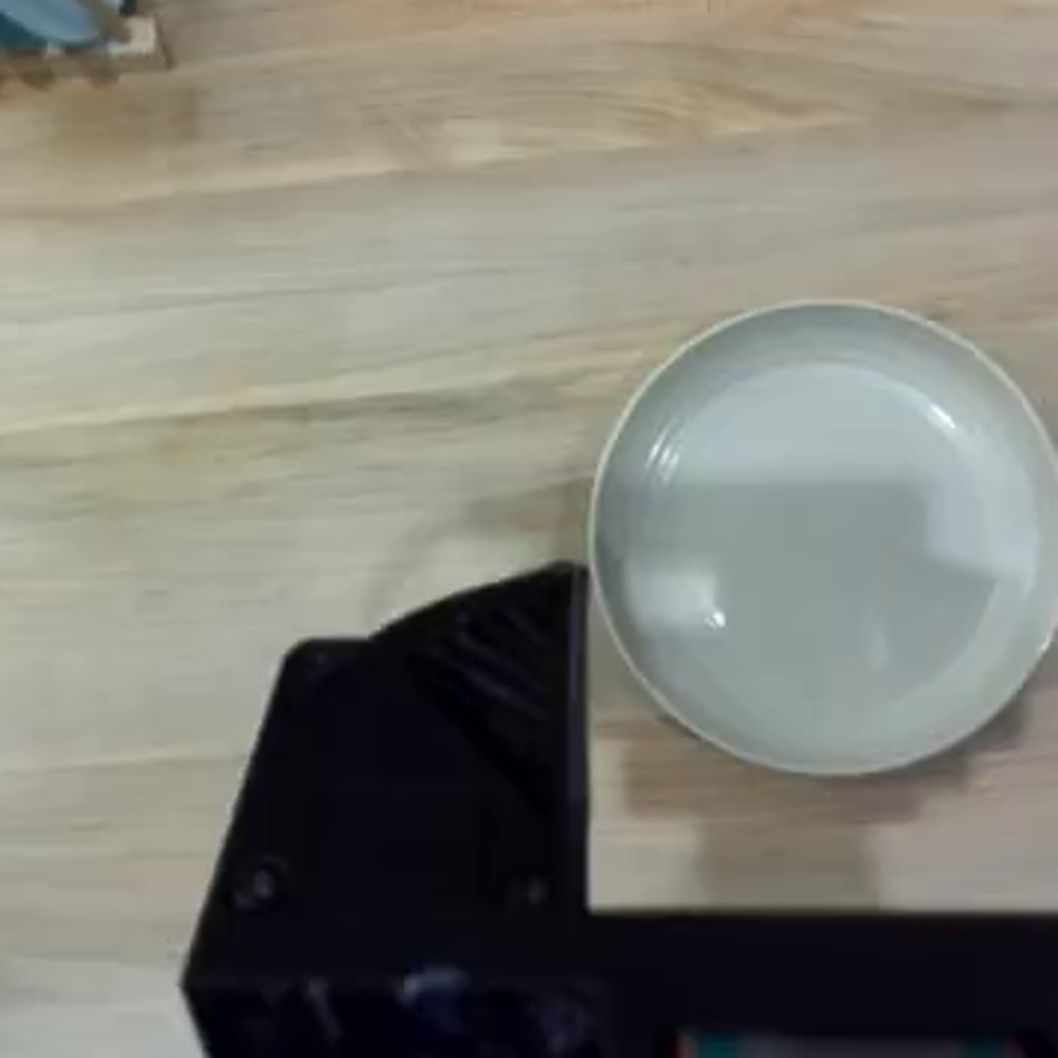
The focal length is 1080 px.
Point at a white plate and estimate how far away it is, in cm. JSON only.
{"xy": [827, 518], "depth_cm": 42.1}
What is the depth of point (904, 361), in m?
0.423
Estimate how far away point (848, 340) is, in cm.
42.6
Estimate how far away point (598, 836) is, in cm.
41.9
